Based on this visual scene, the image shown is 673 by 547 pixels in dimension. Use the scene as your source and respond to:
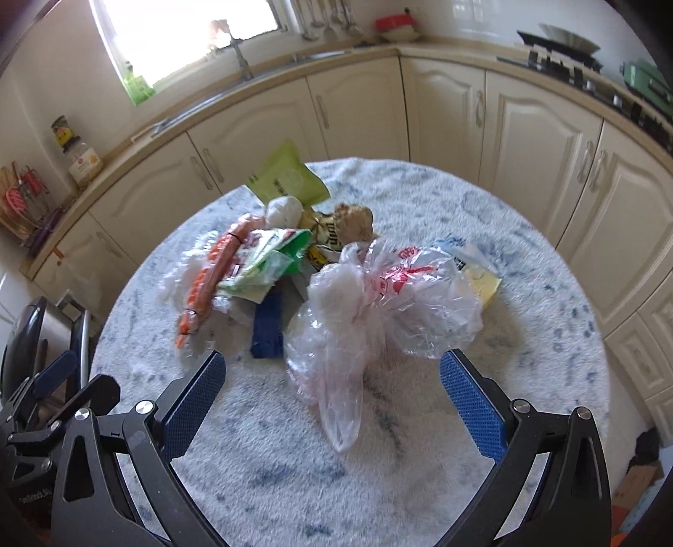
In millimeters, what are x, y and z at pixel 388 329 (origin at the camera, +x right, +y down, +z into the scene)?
(33, 31, 146)

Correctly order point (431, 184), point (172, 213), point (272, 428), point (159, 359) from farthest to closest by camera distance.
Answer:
point (172, 213) → point (431, 184) → point (159, 359) → point (272, 428)

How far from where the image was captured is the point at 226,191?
0.807 metres

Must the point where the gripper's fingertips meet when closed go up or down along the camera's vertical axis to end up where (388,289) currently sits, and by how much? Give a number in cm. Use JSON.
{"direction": "up", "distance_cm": 2.9}

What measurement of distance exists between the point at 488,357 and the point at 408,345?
65mm

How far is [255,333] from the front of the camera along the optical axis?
19.0cm

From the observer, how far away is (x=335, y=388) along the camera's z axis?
0.445 feet

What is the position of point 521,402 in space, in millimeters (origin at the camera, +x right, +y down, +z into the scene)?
(65, 43, 62)

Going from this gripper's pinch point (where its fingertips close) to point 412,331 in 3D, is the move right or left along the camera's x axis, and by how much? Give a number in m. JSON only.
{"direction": "right", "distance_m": 0.046}

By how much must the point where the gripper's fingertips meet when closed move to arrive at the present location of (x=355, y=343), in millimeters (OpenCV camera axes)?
(12, -1, 6)

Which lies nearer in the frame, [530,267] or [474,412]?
[474,412]

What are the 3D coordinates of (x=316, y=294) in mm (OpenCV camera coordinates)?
(-7, 9, 132)

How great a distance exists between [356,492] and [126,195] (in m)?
0.908

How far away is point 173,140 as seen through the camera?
0.597 metres

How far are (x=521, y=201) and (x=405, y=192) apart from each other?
0.764m

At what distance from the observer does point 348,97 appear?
782 mm

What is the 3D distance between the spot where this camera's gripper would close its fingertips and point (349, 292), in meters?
0.030

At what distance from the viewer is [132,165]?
1.853 ft

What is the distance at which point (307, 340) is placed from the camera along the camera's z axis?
0.454 feet

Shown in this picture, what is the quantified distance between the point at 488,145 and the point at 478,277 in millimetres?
841

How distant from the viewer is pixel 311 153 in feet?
2.879

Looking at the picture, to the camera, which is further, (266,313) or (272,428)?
(266,313)

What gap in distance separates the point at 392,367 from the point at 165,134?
82.1cm

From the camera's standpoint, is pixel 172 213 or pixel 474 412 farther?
pixel 172 213

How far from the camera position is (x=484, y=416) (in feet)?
0.219

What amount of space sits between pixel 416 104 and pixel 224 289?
1.068m

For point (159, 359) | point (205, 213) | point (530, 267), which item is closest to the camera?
point (530, 267)
